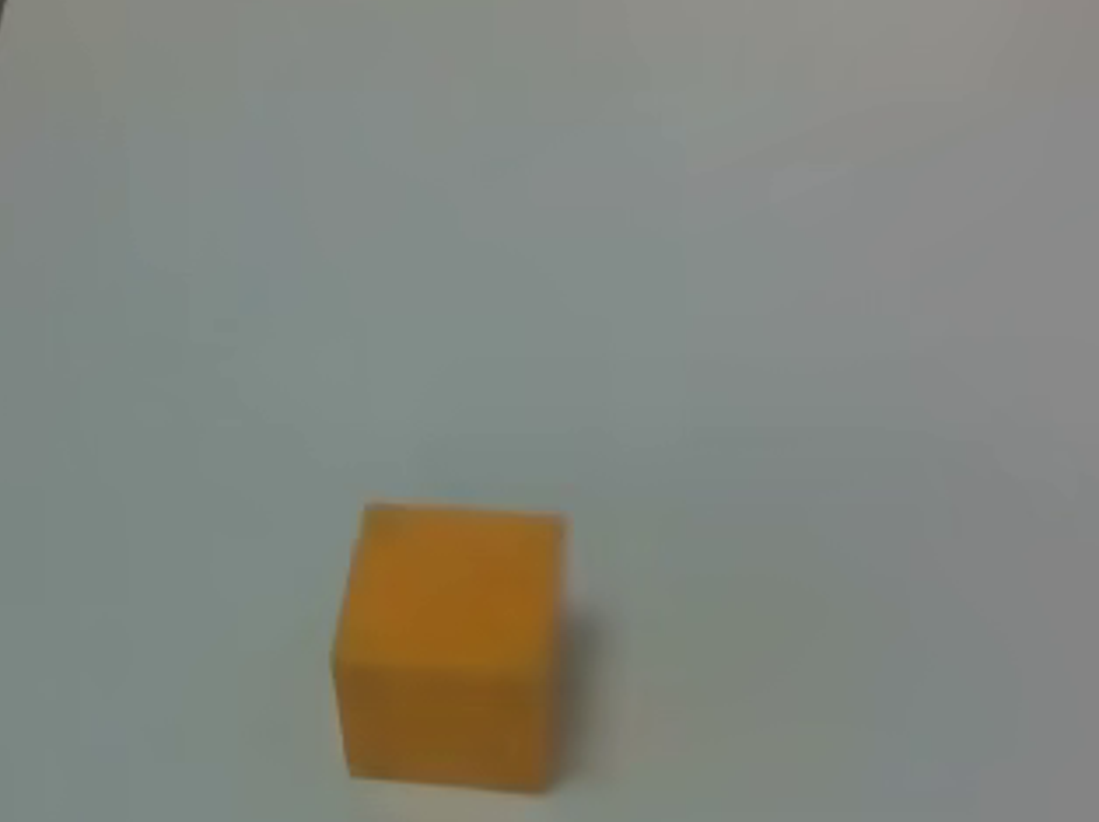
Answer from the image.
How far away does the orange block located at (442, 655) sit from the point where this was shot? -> 393 mm
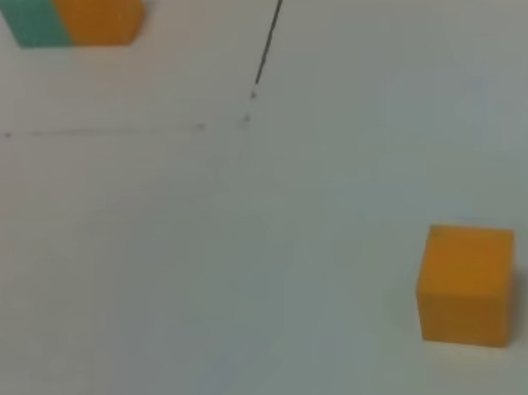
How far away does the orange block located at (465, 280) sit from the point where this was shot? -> 396 mm
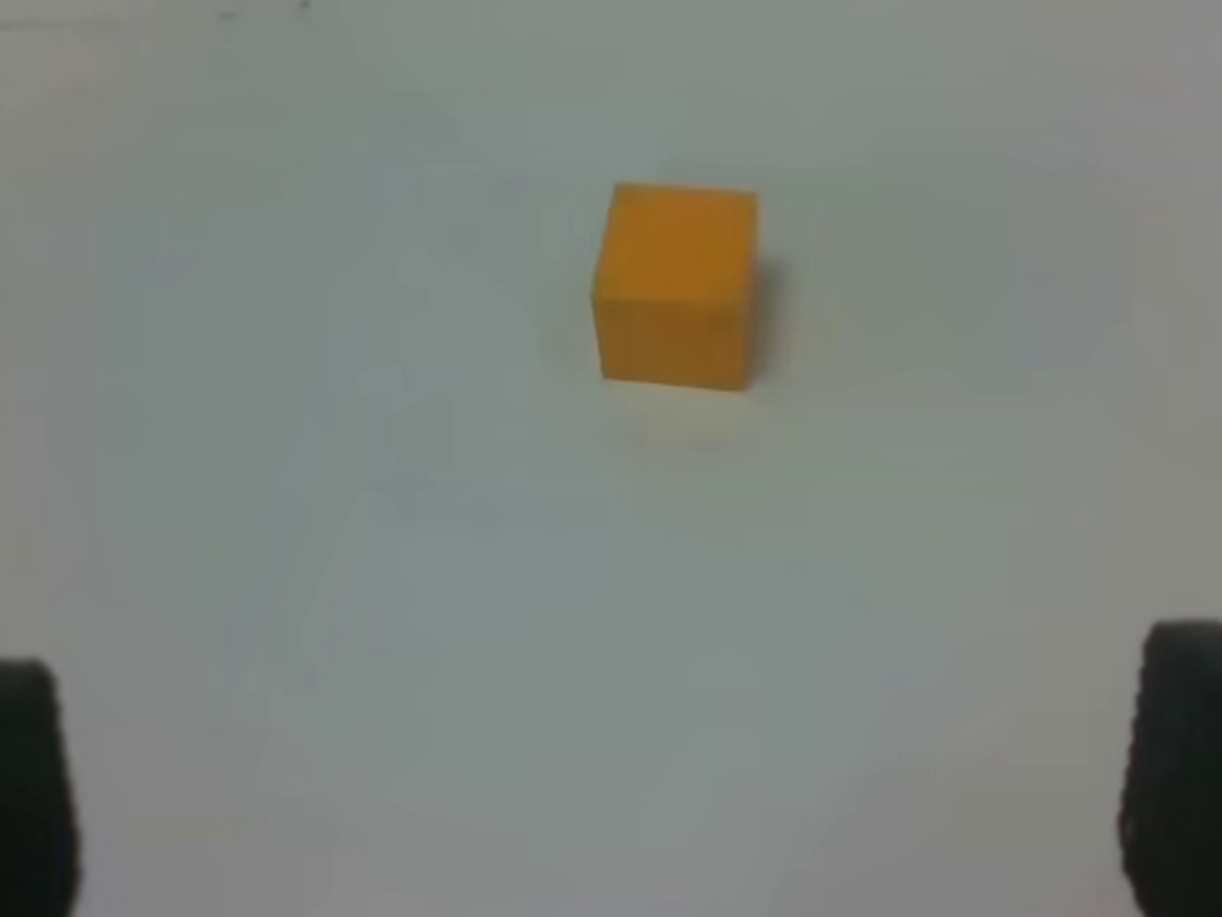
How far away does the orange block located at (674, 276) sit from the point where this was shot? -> 396 mm
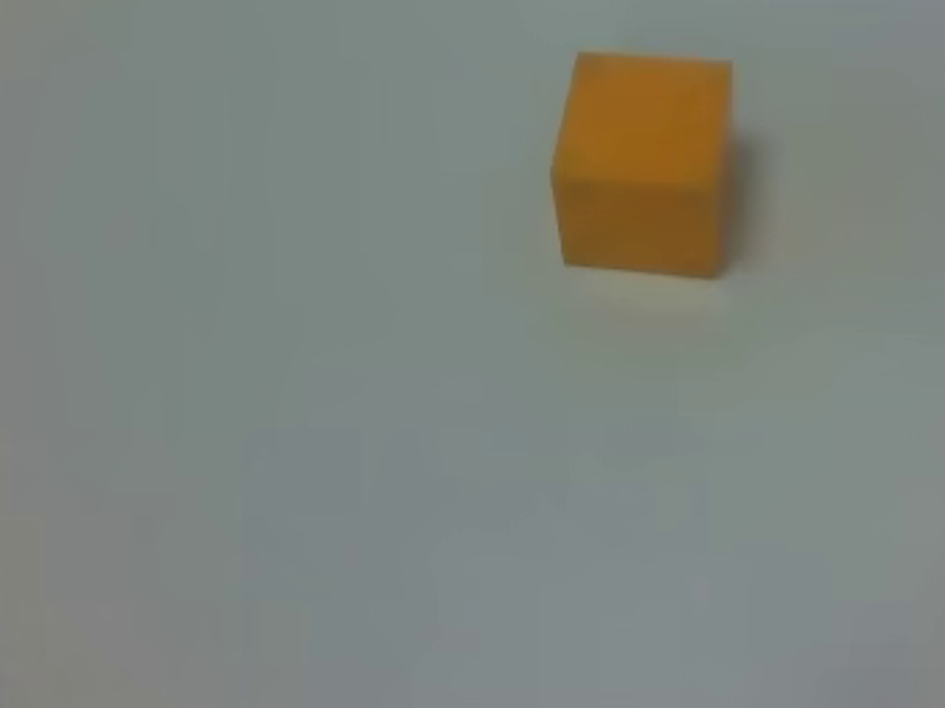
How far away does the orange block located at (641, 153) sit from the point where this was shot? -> 396 mm
